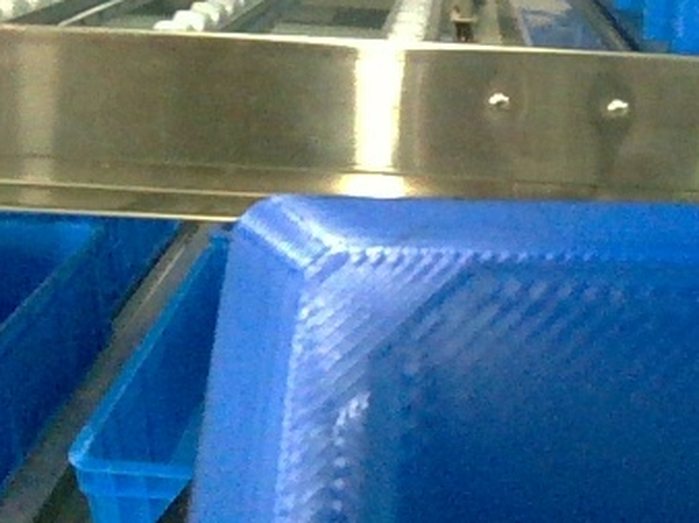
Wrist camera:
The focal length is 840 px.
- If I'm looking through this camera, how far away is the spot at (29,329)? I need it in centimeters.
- 93.0 cm
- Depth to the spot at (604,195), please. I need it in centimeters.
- 37.6 cm
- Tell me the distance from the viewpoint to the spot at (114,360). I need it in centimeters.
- 111.4 cm
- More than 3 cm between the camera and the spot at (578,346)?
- Yes
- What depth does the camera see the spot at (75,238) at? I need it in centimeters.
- 112.9 cm
